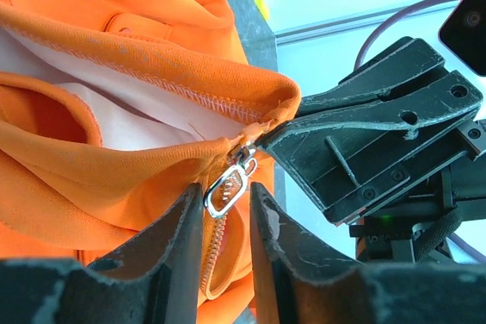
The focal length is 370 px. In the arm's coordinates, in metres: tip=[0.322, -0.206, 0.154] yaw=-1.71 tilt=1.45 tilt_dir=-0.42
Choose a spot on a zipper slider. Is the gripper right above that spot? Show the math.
Zipper slider: at (225, 191)
Going straight down, the gripper lands at: (161, 200)
Error right in the image ≈ 0.003 m
Error up in the image ≈ 0.000 m
Image right, in the arm's axes = (cos(yaw), sin(yaw)) = (cos(-1.71), sin(-1.71)) = (-0.139, -0.990)
Image up, in the arm's axes = (-sin(yaw), cos(yaw)) = (0.990, -0.139)
Move = error right · image right + error up · image up = 0.003 · (-0.139, -0.990) + 0.000 · (0.990, -0.139) = (0.000, -0.003) m
Target = tip + move = (0.322, -0.206) + (0.000, -0.003) = (0.322, -0.209) m
Length of the move = √(0.000² + (-0.003)²) = 0.003 m
Lined up (within 0.02 m)? 0.003 < 0.02, so yes
